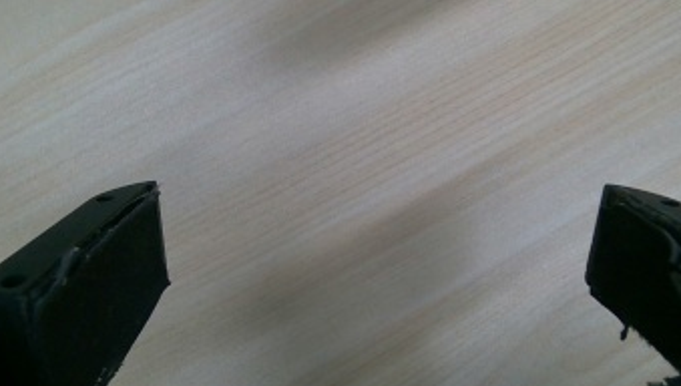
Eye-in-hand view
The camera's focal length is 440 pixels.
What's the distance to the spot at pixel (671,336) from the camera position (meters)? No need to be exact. About 0.07 meters from the camera.
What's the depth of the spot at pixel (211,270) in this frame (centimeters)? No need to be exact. About 13 centimeters from the camera.
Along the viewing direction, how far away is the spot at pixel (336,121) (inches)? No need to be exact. Roughly 5 inches.
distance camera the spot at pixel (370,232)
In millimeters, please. 132 millimeters.
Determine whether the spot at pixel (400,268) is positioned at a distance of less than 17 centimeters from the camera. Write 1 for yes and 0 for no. 1
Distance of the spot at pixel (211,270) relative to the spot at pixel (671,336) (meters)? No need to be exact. It comes to 0.11 meters.
